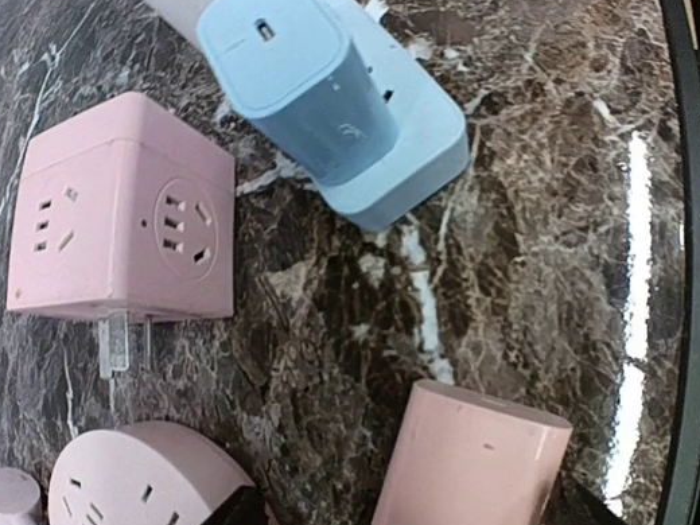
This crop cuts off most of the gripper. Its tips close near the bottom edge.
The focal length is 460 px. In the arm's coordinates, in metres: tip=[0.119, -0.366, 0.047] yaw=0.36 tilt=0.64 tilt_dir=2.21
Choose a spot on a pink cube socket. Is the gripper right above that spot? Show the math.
Pink cube socket: pixel (121, 212)
Where the gripper would land: (424, 497)
Gap right in the picture ~ -0.070 m
Gap up in the picture ~ 0.070 m
Picture right, in the arm's axes = (cos(yaw), sin(yaw)) = (cos(0.36), sin(0.36)) = (0.936, 0.352)
Picture up, in the arm's axes = (-sin(yaw), cos(yaw)) = (-0.352, 0.936)
Move = gap right * picture right + gap up * picture up = -0.070 * (0.936, 0.352) + 0.070 * (-0.352, 0.936) = (-0.090, 0.041) m
New position = tip + move = (0.119, -0.366) + (-0.090, 0.041) = (0.029, -0.325) m
Length of the move = sqrt((-0.090)**2 + 0.041**2) = 0.099 m
Lined up (within 0.02 m)? 0.099 >= 0.02, so no
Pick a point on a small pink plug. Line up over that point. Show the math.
Small pink plug: pixel (470, 479)
Where the gripper would land: (424, 497)
Gap right in the picture ~ 0.012 m
Gap up in the picture ~ 0.005 m
Picture right, in the arm's axes = (cos(yaw), sin(yaw)) = (cos(0.36), sin(0.36)) = (0.936, 0.352)
Picture up, in the arm's axes = (-sin(yaw), cos(yaw)) = (-0.352, 0.936)
Move = gap right * picture right + gap up * picture up = 0.012 * (0.936, 0.352) + 0.005 * (-0.352, 0.936) = (0.009, 0.009) m
New position = tip + move = (0.119, -0.366) + (0.009, 0.009) = (0.128, -0.357) m
Length of the move = sqrt(0.009**2 + 0.009**2) = 0.013 m
Lined up to begin with (within 0.02 m)? 0.013 < 0.02, so yes
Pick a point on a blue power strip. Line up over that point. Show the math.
Blue power strip: pixel (419, 168)
Where the gripper would land: (424, 497)
Gap right in the picture ~ 0.000 m
Gap up in the picture ~ 0.083 m
Picture right, in the arm's axes = (cos(yaw), sin(yaw)) = (cos(0.36), sin(0.36)) = (0.936, 0.352)
Picture up, in the arm's axes = (-sin(yaw), cos(yaw)) = (-0.352, 0.936)
Move = gap right * picture right + gap up * picture up = 0.000 * (0.936, 0.352) + 0.083 * (-0.352, 0.936) = (-0.029, 0.078) m
New position = tip + move = (0.119, -0.366) + (-0.029, 0.078) = (0.090, -0.288) m
Length of the move = sqrt((-0.029)**2 + 0.078**2) = 0.083 m
Lined up to begin with (within 0.02 m)? 0.083 >= 0.02, so no
